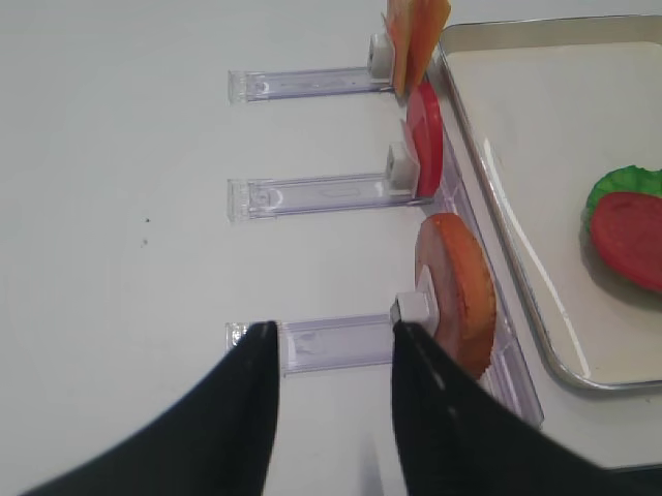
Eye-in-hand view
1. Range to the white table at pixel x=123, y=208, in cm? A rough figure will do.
roughly 40 centimetres
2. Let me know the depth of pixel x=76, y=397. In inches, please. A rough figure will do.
roughly 13 inches
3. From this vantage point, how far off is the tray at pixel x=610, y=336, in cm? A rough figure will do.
roughly 32 centimetres
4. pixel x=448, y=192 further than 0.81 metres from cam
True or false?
false
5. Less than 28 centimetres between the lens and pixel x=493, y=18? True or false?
false
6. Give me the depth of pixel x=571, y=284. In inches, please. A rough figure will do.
roughly 14 inches
